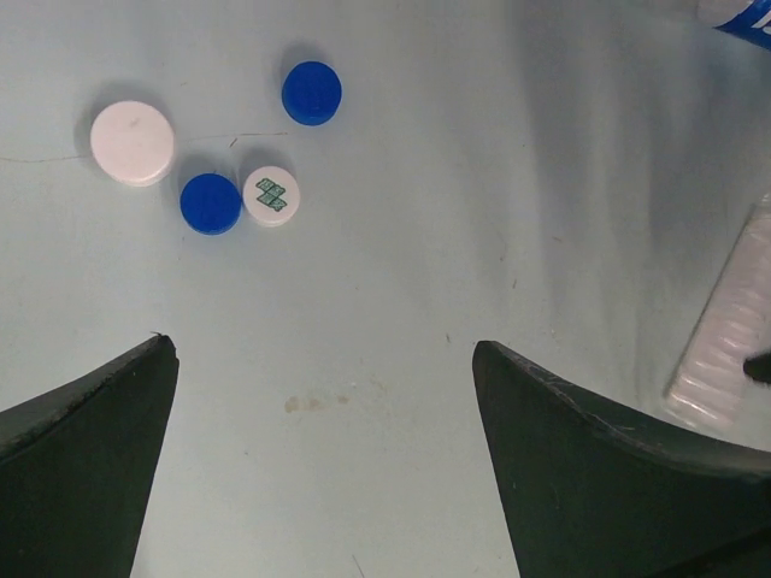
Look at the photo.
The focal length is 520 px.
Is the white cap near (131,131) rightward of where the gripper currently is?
no
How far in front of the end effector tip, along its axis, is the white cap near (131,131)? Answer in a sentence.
Looking down the gripper's axis, the fingertips are behind the white cap near (131,131) by 135 millimeters.
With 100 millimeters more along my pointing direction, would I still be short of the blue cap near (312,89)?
yes
